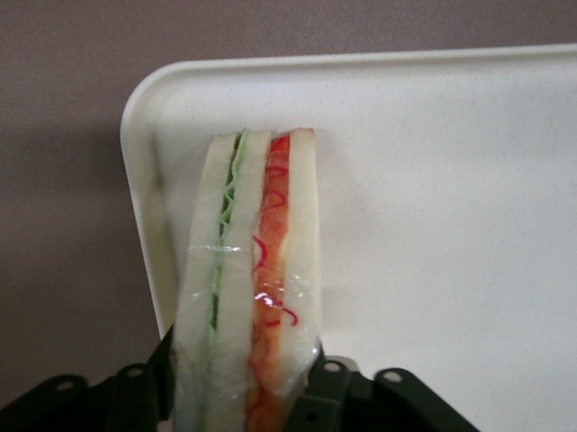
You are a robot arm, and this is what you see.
Q: How much further from the lens than the sandwich at x=253, y=270 is the surface at x=345, y=247 (centimeters)?
A: roughly 6.6 centimeters
Q: quick q: the surface at x=446, y=209 under 30 centimeters from the cam?
A: yes
Q: How far is the surface at x=403, y=16 from where the picture was taken (centimeters)?
A: roughly 15.9 centimeters
Q: Of the surface at x=261, y=108 and the surface at x=253, y=407, which is a longer way from the camera?
A: the surface at x=261, y=108
Q: How far does the surface at x=45, y=268 lie from the point of view of this shot (centimeters)?
A: roughly 18.5 centimeters
Q: Kindly provide the distance between the surface at x=446, y=209 and the sandwich at x=253, y=270. (in centimeters)
A: roughly 11.7 centimeters
Q: What distance is there between the surface at x=345, y=247 and the surface at x=45, y=268 (centimeters)?
A: roughly 16.1 centimeters
Q: Less than 30 centimeters between the lens and the surface at x=305, y=242?
A: yes
